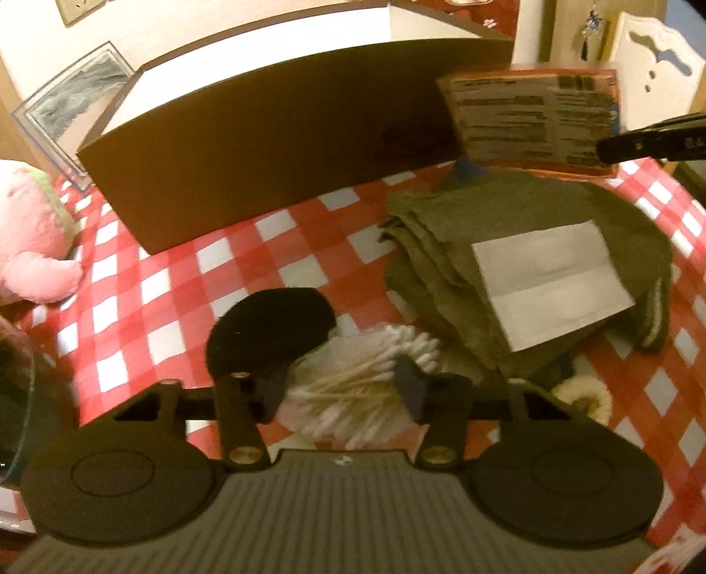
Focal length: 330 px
From the lens, the point at column 299, row 187 is about 0.252 metres away.
From the lens, the point at column 538, row 158 is about 0.199 metres away.
Between the point at column 72, row 285 and the point at column 261, row 251, the distance is 0.199 metres.
Measured point to point, the point at column 538, row 158 and the point at column 167, row 247 are 0.304 metres apart.
